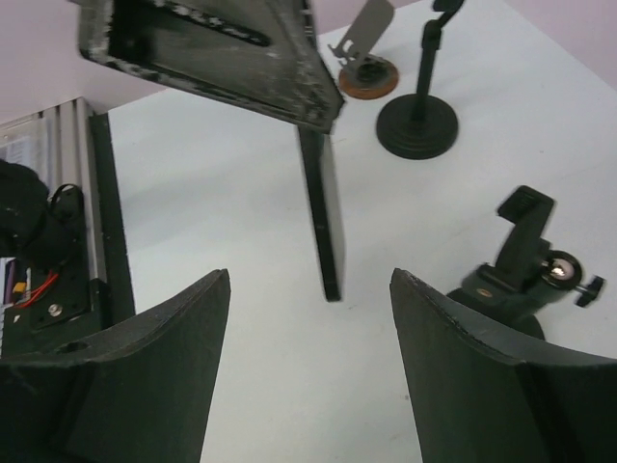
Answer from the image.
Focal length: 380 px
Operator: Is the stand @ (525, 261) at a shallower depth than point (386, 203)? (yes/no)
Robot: Yes.
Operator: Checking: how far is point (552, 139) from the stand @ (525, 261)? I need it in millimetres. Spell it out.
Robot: Three hundred sixty-six millimetres.
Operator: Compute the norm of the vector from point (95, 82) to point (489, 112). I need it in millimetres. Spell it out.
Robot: Six hundred thirty-six millimetres.
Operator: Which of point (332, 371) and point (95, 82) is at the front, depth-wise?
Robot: Point (332, 371).
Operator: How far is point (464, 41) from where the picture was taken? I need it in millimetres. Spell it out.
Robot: Six hundred eight millimetres.
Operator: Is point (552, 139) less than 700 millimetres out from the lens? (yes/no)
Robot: Yes.
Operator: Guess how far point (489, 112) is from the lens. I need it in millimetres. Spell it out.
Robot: Five hundred twenty-eight millimetres.
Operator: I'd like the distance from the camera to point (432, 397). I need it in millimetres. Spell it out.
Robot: Ninety-nine millimetres.
